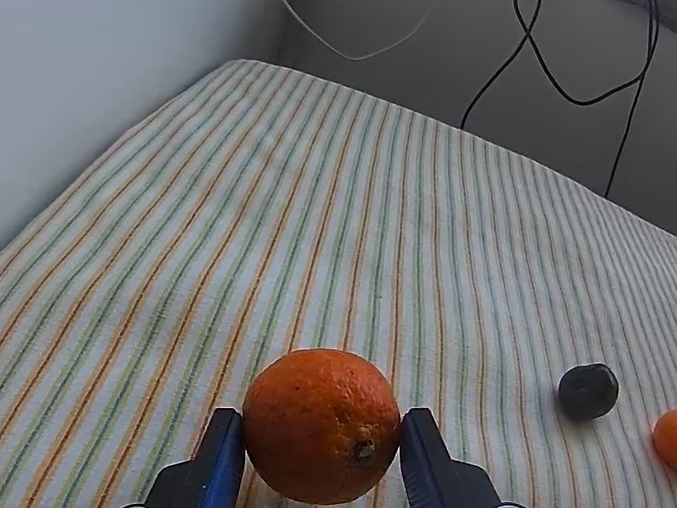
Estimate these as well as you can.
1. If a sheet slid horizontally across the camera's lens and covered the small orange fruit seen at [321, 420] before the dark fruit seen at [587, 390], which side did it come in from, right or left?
Left.
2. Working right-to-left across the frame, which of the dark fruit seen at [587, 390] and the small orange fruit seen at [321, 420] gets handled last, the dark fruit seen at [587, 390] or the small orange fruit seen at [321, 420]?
The small orange fruit.
